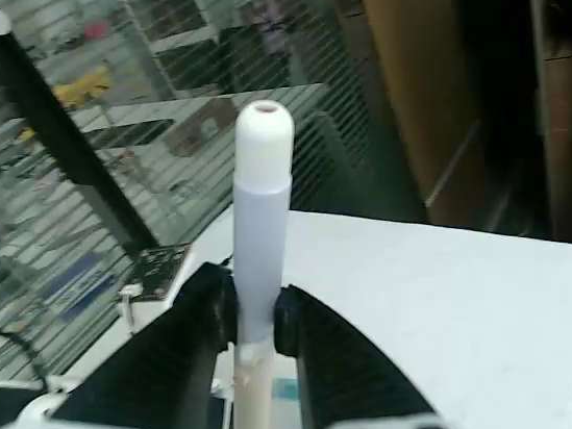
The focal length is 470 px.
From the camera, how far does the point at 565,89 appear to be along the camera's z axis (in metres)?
1.159

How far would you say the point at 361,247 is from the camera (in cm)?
64.6

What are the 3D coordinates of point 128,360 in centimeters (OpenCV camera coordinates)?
(-3.3, 3.1, 9.8)

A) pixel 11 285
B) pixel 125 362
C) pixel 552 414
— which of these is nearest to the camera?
pixel 125 362

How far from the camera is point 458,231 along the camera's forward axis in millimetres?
601

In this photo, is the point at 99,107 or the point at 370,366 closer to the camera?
the point at 370,366

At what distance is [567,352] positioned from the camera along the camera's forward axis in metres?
0.430

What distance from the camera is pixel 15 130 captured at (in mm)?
719

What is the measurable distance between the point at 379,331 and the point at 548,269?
191mm

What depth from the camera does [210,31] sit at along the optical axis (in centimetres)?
92.2

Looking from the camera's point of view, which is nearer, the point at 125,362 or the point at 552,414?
the point at 125,362

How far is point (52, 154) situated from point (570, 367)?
0.754m

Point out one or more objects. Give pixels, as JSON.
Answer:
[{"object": "white pen", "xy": [265, 216]}]

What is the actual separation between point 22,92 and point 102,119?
127mm

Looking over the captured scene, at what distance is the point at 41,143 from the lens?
749 mm

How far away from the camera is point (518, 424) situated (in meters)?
0.396

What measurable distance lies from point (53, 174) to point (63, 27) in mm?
232

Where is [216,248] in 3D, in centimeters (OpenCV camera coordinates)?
(-11.8, 5.7, 78.7)
